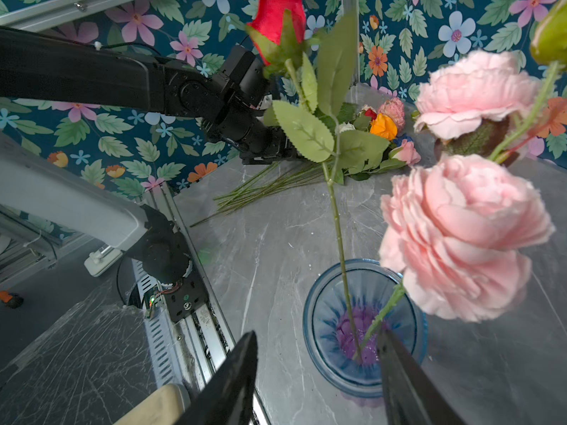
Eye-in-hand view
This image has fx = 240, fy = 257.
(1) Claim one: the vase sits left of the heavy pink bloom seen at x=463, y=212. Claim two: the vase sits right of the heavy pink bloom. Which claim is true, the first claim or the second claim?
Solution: the first claim
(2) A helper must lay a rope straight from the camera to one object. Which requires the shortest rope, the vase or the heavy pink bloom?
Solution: the heavy pink bloom
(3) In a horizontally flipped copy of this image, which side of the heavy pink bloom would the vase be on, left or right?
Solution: right
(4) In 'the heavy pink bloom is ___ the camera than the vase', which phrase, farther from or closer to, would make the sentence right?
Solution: closer to
